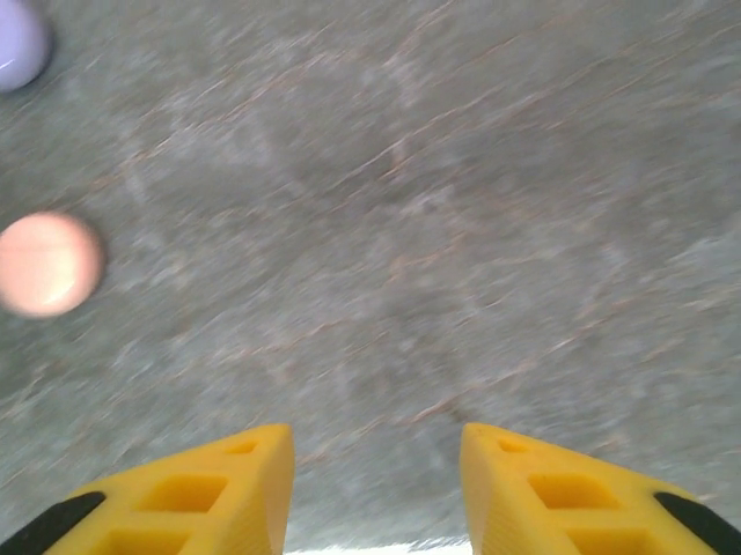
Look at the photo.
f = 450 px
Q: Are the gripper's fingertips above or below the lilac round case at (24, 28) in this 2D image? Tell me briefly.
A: In the 2D image, the gripper's fingertips are below the lilac round case at (24, 28).
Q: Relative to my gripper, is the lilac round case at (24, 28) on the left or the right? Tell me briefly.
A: My answer: left.
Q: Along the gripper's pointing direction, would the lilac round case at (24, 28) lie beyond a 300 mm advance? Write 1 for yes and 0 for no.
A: 0
